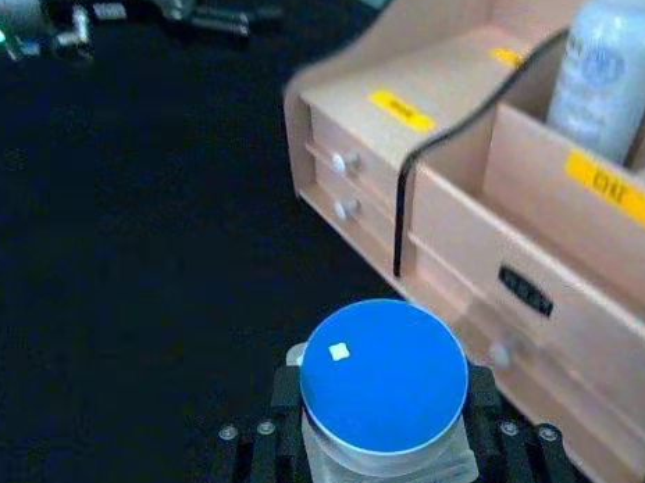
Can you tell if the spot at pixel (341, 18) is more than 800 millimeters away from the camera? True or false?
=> False.
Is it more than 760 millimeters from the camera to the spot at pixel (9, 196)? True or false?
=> False.
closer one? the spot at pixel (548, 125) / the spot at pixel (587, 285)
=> spot at pixel (587, 285)
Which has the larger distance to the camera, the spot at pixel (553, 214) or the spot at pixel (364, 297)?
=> spot at pixel (364, 297)
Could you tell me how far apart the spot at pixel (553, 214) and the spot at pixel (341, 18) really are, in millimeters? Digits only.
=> 433
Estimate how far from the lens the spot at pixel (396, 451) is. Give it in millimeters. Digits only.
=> 142
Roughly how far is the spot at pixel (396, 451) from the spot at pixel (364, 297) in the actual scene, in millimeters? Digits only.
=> 190
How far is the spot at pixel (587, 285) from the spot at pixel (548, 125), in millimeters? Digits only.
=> 105
